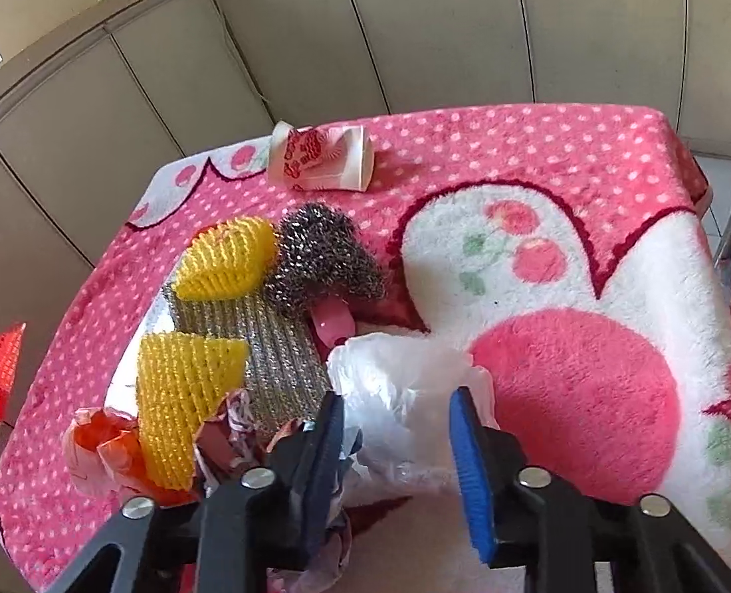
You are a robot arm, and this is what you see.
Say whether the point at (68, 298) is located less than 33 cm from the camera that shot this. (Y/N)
N
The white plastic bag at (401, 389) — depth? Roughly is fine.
I'd say 13 cm.
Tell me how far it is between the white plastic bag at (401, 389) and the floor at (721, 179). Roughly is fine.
Somewhere around 115 cm.
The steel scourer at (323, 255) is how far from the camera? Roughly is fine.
Roughly 20 cm.
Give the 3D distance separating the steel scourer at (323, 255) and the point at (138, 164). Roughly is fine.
80 cm
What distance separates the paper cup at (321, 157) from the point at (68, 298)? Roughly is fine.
They're about 66 cm apart.
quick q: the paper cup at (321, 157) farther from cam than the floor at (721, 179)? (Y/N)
N
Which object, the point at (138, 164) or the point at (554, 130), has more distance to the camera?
It's the point at (138, 164).
